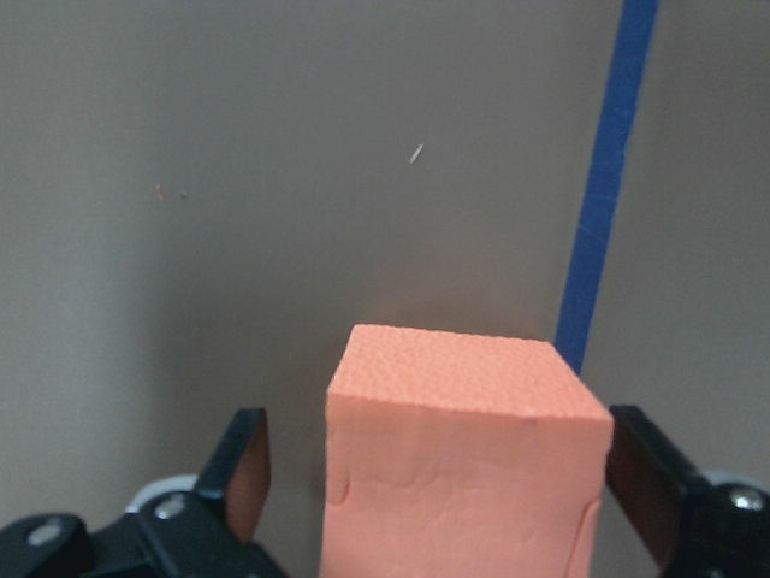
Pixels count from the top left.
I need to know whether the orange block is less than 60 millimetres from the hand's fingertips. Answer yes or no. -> yes
